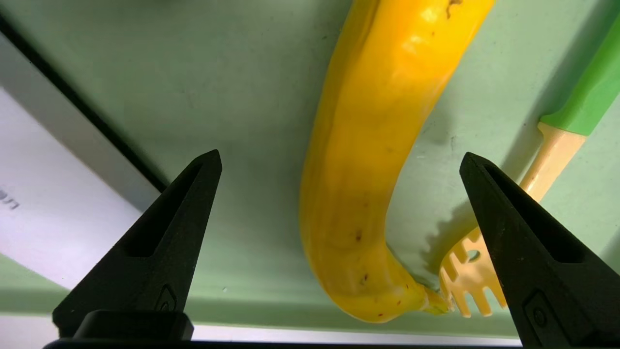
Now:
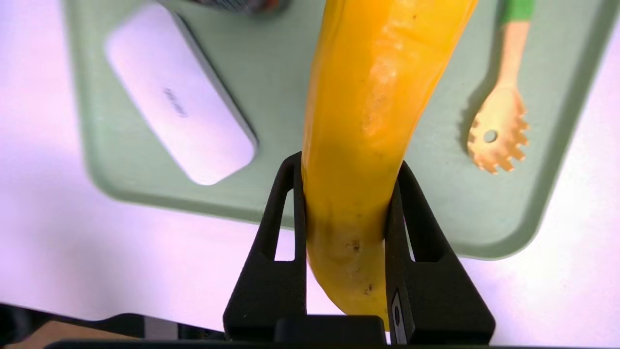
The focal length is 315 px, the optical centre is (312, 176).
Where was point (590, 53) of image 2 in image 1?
out of view
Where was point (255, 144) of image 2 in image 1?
hidden
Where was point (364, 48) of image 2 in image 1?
moved
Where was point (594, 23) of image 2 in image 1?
out of view
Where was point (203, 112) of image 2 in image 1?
[51, 195]
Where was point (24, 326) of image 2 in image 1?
out of view
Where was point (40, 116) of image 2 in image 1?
out of view
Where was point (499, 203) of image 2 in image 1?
hidden
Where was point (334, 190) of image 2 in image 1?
moved
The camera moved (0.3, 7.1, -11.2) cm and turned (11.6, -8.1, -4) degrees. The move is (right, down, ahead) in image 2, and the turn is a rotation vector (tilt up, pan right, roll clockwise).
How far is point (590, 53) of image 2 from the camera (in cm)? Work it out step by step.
Match in image 1: out of view, so can't triangulate
Estimated depth ≈ 20.9 cm
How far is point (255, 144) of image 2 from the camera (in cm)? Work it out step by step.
Match in image 1: hidden, so can't triangulate
Estimated depth ≈ 24.0 cm
